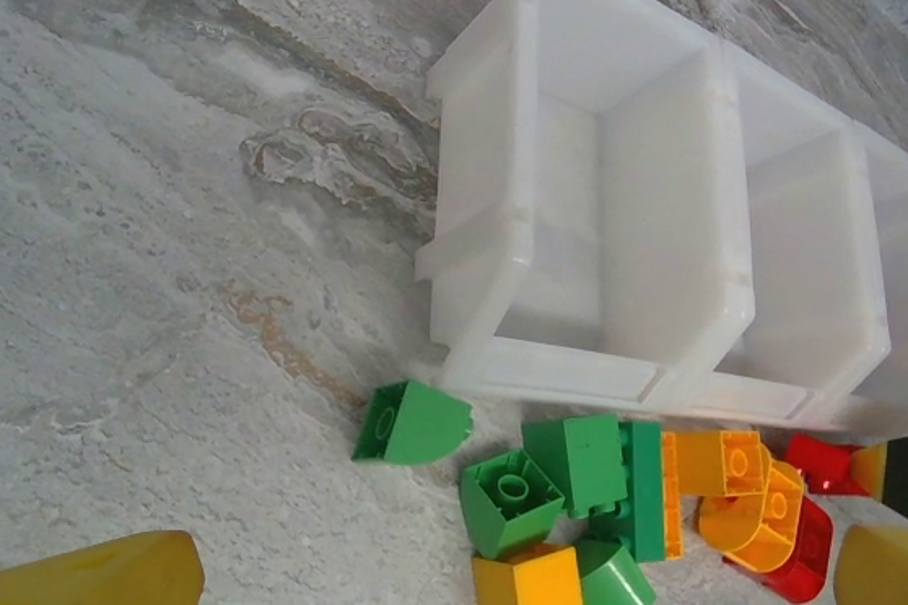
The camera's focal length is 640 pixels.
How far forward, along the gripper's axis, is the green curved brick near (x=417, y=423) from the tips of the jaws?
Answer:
Roughly 12.7 centimeters
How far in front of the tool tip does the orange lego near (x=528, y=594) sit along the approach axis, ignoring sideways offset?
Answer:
Roughly 11.0 centimeters
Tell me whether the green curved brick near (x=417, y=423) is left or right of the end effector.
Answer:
Left
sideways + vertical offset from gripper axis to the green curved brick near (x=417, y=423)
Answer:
Left by 3.5 centimeters; down by 6.2 centimeters
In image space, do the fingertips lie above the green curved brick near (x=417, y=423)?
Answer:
No
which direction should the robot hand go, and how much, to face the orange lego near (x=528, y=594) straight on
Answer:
Right by 0.6 centimeters; down by 12.9 centimeters
